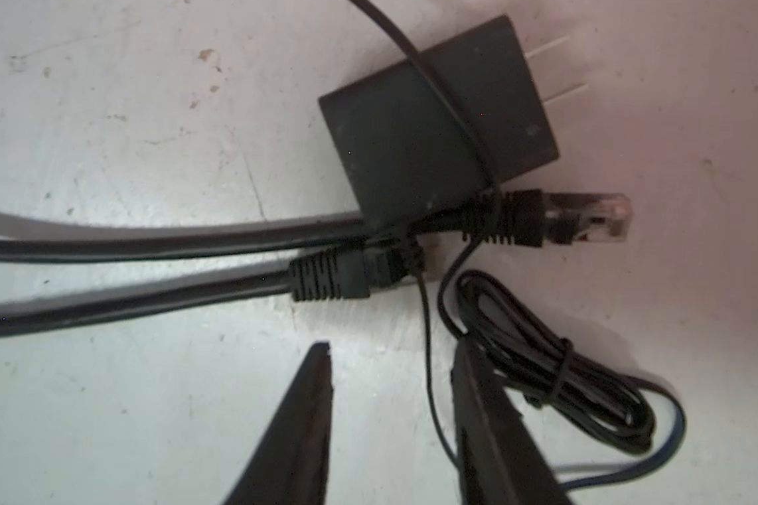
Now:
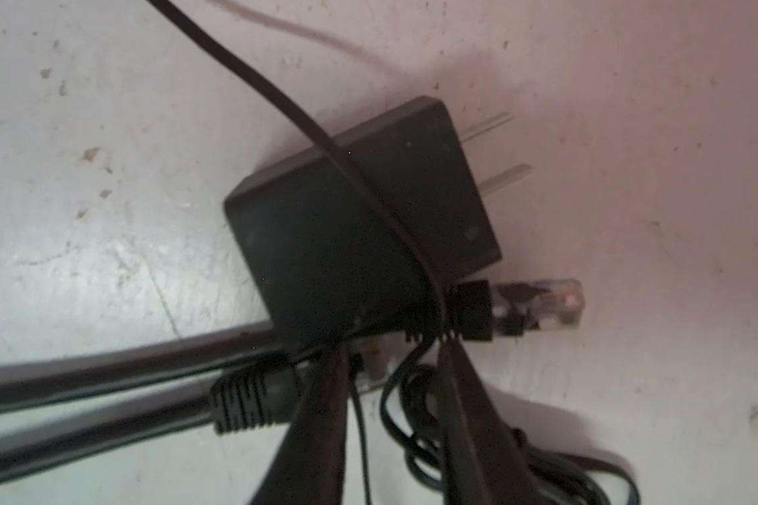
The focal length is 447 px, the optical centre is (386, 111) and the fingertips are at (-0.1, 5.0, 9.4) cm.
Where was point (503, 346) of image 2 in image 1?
[552, 260]
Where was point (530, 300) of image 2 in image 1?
[581, 208]
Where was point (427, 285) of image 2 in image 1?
[487, 176]
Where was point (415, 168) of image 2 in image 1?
[483, 72]
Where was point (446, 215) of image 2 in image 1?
[509, 114]
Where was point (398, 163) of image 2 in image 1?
[468, 67]
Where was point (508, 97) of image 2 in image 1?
[570, 30]
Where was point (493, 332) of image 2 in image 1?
[543, 237]
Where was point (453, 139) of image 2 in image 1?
[517, 49]
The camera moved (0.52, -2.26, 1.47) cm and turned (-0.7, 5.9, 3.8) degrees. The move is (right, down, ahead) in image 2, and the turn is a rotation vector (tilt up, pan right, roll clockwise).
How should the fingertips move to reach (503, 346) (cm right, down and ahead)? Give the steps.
In image 1: (552, 260)
Lens distortion: small
With the camera's turn undone = (552, 260) rotated by (0.7, -5.9, -3.8) degrees = (510, 240)
Shift in y = 240 - 346 = -106 px
Pixels from centre = 240 - 111 = 129 px
Depth = (focal length * move down - pixels from centre * move ahead) / shift = (447 * (-2.26) - 129 * 1.47) / (-106) = (-1010.22 - 189.63) / (-106) = -1199.85 / (-106) = 11.3 cm
Right of the camera ≈ 3.0 cm
Down from the camera ≈ 5.6 cm
Offset = (right, down, depth) - fingertips = (3.0, 5.6, 11.3) - (-0.1, 5.0, 9.4) = (3.1, 0.6, 1.9) cm
Is that point where the fingertips would close? maybe
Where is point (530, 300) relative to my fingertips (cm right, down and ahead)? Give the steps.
In image 1: (581, 208)
Lens distortion: small
With the camera's turn undone = (581, 208) rotated by (0.7, -5.9, -3.8) degrees = (534, 188)
Shift in y = 188 - 300 = -112 px
Pixels from centre = 188 - 111 = 77 px
Depth = (focal length * move down - pixels from centre * move ahead) / shift = (447 * (-2.26) - 77 * 1.47) / (-112) = (-1010.22 - 113.19) / (-112) = -1123.41 / (-112) = 10.0 cm
Right of the camera ≈ 3.2 cm
Down from the camera ≈ 4.0 cm
Offset = (right, down, depth) - fingertips = (3.2, 4.0, 10.0) - (-0.1, 5.0, 9.4) = (3.3, -1.0, 0.6) cm
Is that point where the fingertips would close? maybe
